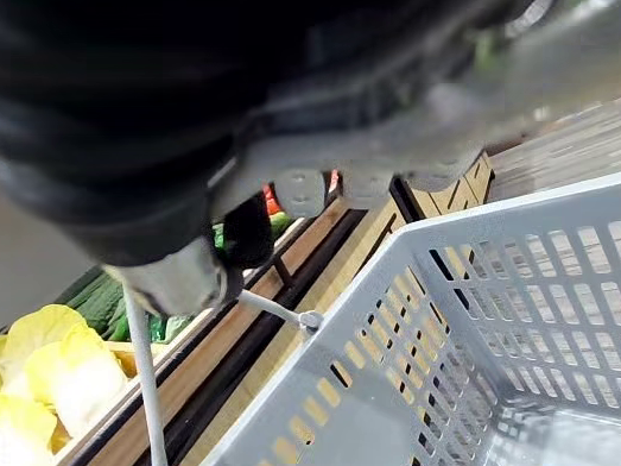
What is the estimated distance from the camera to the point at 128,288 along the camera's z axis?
0.087m

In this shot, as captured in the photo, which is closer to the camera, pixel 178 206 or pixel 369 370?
pixel 178 206

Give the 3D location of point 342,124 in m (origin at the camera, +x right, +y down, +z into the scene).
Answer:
(0.006, -0.020, 0.064)

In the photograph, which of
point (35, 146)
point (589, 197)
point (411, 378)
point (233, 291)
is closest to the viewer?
point (35, 146)

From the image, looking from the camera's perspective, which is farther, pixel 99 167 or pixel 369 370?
pixel 369 370

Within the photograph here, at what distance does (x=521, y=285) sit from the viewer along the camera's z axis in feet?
0.873

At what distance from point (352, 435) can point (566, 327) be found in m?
0.174

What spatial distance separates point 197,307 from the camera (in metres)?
0.097

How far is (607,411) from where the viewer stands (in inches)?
11.05

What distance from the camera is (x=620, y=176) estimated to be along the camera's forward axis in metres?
0.196

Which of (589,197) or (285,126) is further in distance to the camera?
(589,197)

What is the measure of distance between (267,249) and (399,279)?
0.218 meters

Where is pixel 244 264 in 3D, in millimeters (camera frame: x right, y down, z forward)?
(-20, 10, 108)

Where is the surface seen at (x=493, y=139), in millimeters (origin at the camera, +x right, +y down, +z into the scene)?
(31, -16, 61)

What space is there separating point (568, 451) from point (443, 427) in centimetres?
9.3

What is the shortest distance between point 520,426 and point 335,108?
36.3 centimetres

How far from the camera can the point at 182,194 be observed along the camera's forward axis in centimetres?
6.7

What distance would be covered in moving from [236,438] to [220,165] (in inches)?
7.26

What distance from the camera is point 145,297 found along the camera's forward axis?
0.088 metres

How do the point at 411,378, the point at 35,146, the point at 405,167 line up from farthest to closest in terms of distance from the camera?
the point at 411,378 → the point at 405,167 → the point at 35,146

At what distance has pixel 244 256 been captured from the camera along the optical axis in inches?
4.25

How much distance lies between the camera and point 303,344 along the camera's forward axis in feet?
0.799

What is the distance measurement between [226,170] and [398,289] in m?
0.256
